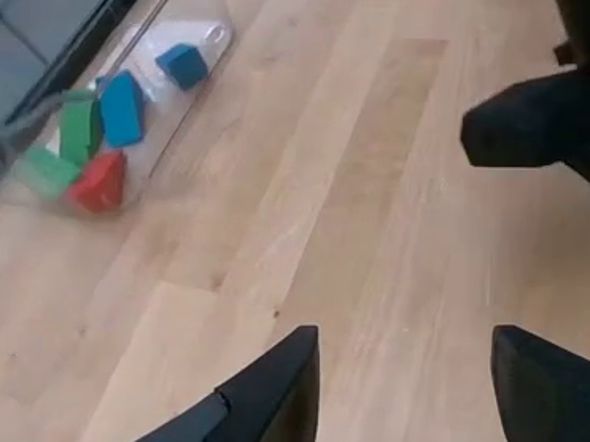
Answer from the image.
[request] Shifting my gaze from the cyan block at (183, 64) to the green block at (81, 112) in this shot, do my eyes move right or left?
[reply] left
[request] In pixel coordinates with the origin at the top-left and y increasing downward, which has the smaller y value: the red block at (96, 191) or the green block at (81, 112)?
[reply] the green block
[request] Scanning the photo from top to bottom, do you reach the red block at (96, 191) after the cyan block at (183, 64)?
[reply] yes
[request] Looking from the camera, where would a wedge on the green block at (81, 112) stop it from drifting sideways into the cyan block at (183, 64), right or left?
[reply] right
